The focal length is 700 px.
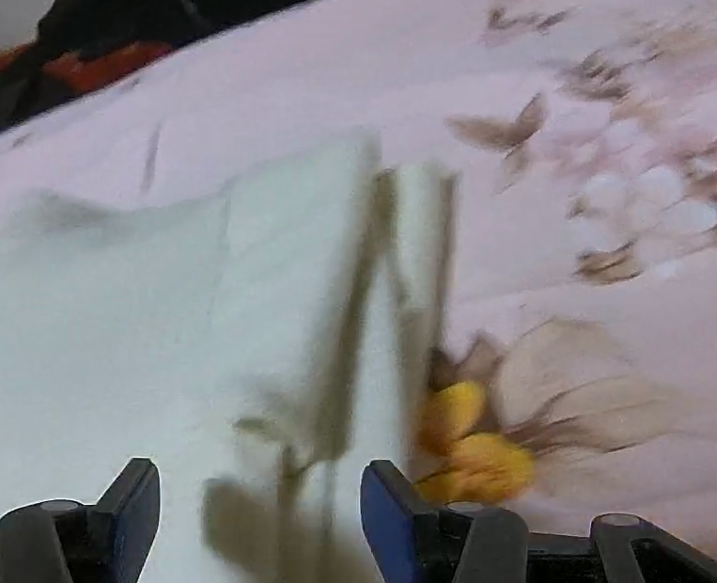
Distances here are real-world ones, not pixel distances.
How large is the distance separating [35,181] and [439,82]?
0.28 m

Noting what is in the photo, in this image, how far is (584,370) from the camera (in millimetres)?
212

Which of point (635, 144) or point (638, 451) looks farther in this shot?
point (635, 144)

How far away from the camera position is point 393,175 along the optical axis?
0.29 metres

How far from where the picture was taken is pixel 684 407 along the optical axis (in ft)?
0.62

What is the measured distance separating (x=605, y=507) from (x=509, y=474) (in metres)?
0.03

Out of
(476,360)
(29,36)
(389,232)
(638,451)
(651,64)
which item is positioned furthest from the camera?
(29,36)

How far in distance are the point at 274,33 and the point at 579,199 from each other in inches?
11.21

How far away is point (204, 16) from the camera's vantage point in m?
1.18

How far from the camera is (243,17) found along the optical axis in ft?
3.80

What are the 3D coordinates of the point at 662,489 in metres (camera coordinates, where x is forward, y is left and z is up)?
(0.173, -0.084, -0.052)

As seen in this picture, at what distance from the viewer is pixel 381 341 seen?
0.731ft

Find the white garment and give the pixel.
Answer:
[122,335]

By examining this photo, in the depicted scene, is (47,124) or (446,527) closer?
(446,527)

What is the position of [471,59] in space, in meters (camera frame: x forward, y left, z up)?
(0.364, -0.063, 0.125)

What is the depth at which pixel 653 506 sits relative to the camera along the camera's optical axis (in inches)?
6.71

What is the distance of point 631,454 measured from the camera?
185mm

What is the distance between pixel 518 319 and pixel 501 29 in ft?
0.70
